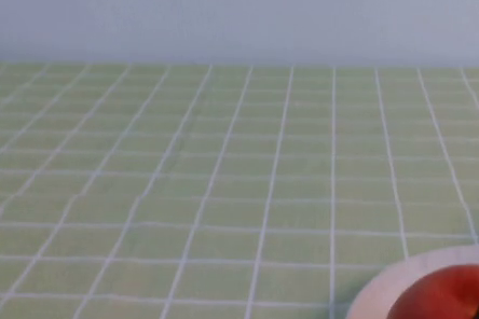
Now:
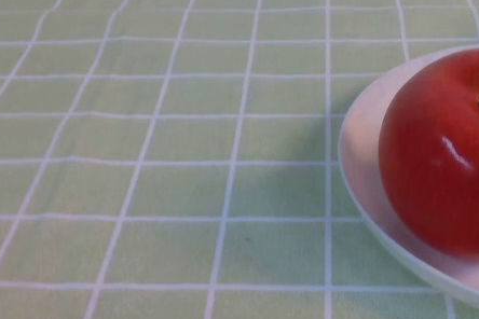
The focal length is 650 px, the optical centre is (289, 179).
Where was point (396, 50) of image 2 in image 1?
[396, 243]
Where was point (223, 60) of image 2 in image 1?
[235, 247]
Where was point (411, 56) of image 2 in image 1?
[410, 253]
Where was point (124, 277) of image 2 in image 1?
out of view
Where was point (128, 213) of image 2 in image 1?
out of view
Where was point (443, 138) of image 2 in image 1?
out of view
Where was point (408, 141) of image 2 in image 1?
out of view
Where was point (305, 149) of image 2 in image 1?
out of view
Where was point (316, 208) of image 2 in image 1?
out of view
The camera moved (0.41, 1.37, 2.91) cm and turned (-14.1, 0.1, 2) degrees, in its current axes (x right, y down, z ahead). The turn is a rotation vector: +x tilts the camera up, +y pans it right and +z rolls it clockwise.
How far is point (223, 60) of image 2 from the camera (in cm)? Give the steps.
Match in image 1: (235, 247)
Lens distortion: small
With the camera's turn undone = (235, 247) rotated by (14.1, -0.1, -2) degrees = (233, 88)
Shift in y = 88 - 60 = 28 px
Pixels from centre = 88 - 179 = -91 px
Depth = (focal length * move down - pixels from centre * move ahead) / shift = (650 * 1.37 - (-91) * 2.91) / 28 = (890.5 - (-264.81)) / 28 = 1155.31 / 28 = 41.3 cm
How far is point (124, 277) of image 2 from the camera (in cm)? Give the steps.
Match in image 1: out of view, so can't triangulate
Depth by eye ≈ 27.7 cm
